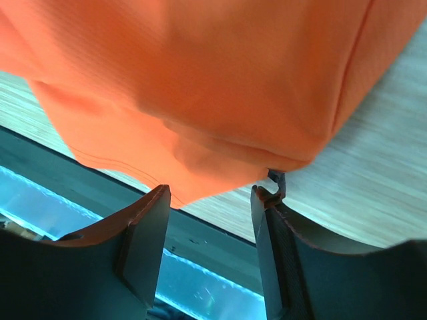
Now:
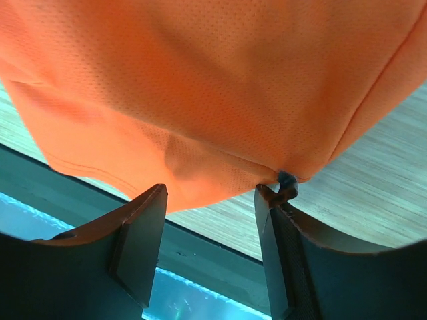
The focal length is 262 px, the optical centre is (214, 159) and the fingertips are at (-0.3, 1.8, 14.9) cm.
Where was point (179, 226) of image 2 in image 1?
[187, 214]
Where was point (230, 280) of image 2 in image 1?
[241, 268]
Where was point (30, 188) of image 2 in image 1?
[60, 180]
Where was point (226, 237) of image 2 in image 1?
[230, 223]
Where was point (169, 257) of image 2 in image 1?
[184, 245]
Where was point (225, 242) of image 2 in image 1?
[230, 229]
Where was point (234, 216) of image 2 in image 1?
[233, 202]
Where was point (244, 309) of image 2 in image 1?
[260, 299]
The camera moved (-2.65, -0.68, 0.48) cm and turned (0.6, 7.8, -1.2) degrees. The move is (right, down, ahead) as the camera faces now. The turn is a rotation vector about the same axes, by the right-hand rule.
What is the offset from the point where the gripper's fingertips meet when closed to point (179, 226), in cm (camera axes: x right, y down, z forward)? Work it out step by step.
Same point in image 1: (187, 214)
Lens distortion: small
With the camera's turn undone = (187, 214) rotated by (-0.6, -7.8, 1.2) degrees = (149, 217)
Disparity in x = 149 - 179 = -30 px
Pixels from centre = 149 - 214 = -65 px
Depth = (focal length * move right - pixels from centre * move ahead) / disparity = (262 * (-2.65) - (-65) * 0.48) / (-30) = (-694.3 - (-31.2)) / (-30) = -663.1 / (-30) = 22.1 cm
Right of the camera = (x - centre x) * depth / focal length = (179 - 214) * 22.1 / 262 = -3.0 cm
Down from the camera = (y - centre y) * depth / focal length = (226 - 159) * 22.1 / 262 = 5.7 cm
From the fingertips = (right, down, depth) - fingertips = (-3.0, 5.7, 22.1) - (-0.3, 1.8, 14.9) = (-2.7, 3.9, 7.2) cm
Would the fingertips close on that exact spot? no
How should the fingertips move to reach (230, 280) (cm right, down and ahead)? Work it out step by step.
Same point in image 1: (241, 268)
Lens distortion: small
With the camera's turn undone = (241, 268) rotated by (-0.6, -7.8, 1.2) degrees = (203, 271)
Disparity in x = 203 - 230 = -27 px
Pixels from centre = 203 - 214 = -11 px
Depth = (focal length * move right - pixels from centre * move ahead) / disparity = (262 * (-2.65) - (-11) * 0.48) / (-27) = (-694.3 - (-5.28)) / (-27) = -689.02 / (-27) = 25.5 cm
Right of the camera = (x - centre x) * depth / focal length = (230 - 214) * 25.5 / 262 = 1.6 cm
Down from the camera = (y - centre y) * depth / focal length = (280 - 159) * 25.5 / 262 = 11.8 cm
From the fingertips = (right, down, depth) - fingertips = (1.6, 11.8, 25.5) - (-0.3, 1.8, 14.9) = (1.9, 10.0, 10.6) cm
Would the fingertips close on that exact spot? no
